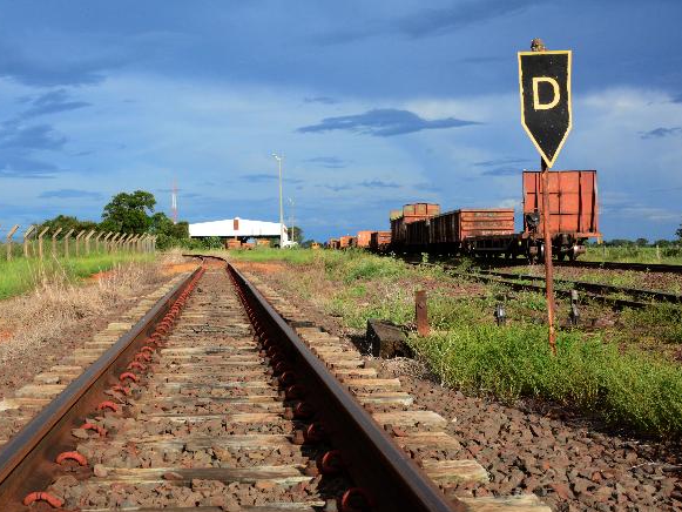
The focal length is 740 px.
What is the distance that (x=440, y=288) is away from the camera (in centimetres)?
1500

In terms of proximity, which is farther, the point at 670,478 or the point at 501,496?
the point at 670,478

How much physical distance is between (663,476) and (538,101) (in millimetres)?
3891

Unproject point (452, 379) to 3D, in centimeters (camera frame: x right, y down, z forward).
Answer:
(86, 95, 571)

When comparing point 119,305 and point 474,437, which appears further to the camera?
point 119,305

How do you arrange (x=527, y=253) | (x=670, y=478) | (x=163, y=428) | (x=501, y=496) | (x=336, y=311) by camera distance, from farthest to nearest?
1. (x=527, y=253)
2. (x=336, y=311)
3. (x=163, y=428)
4. (x=670, y=478)
5. (x=501, y=496)

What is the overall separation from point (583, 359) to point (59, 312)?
26.3 feet

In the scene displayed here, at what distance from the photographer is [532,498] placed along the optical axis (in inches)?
114

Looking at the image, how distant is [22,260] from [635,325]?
21.4 m

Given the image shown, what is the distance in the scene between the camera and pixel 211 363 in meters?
6.37

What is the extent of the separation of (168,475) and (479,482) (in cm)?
137

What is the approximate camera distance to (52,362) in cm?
680

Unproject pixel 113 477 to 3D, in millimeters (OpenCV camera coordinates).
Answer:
(-1022, 993, 3329)

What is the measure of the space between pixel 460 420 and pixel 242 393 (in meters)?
1.57

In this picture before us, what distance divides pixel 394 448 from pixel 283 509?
0.53m

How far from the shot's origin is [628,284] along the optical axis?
14.8 metres

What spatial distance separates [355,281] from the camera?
1908 centimetres

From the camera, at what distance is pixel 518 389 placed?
5.38 meters

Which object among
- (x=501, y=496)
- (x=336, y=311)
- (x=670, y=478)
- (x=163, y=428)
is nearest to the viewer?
(x=501, y=496)

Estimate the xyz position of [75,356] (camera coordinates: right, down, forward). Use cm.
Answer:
(-228, 86, 638)

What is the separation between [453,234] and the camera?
29.7m

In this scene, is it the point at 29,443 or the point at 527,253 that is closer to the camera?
the point at 29,443

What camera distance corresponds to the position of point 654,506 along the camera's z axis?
3.09m
